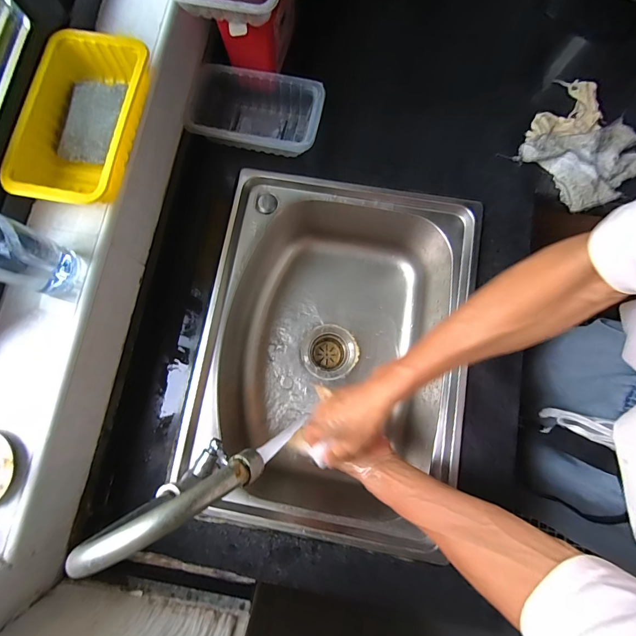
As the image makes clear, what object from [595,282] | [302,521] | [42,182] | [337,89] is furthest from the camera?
[337,89]

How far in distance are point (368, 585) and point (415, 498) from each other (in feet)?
0.622

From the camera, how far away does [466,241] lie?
58.3 centimetres

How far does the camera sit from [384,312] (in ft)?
2.444

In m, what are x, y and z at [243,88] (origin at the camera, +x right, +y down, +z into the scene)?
(-0.128, -0.391, 0.579)

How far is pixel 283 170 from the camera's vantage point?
0.588 metres

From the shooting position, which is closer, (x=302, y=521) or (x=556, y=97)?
(x=302, y=521)

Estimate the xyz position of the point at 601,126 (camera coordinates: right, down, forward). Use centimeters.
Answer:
(47.2, -32.1, 59.7)

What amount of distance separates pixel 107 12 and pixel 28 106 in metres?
0.196

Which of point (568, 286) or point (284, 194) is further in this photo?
point (284, 194)

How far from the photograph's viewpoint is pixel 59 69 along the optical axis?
0.411 metres

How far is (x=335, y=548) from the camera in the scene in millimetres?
504

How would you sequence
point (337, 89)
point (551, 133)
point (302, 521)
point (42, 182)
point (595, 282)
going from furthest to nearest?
point (337, 89) → point (551, 133) → point (302, 521) → point (42, 182) → point (595, 282)

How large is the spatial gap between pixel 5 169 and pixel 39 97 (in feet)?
0.344

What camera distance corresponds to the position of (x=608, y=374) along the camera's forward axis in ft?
1.607

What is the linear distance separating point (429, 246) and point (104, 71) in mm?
566

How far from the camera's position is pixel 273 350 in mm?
725

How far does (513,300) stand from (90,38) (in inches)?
22.04

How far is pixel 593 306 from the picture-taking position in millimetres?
325

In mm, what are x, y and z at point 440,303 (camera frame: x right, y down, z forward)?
(214, -27, 623)

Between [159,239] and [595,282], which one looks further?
[159,239]

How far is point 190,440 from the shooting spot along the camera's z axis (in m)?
0.538

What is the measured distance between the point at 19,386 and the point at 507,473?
25.50 inches
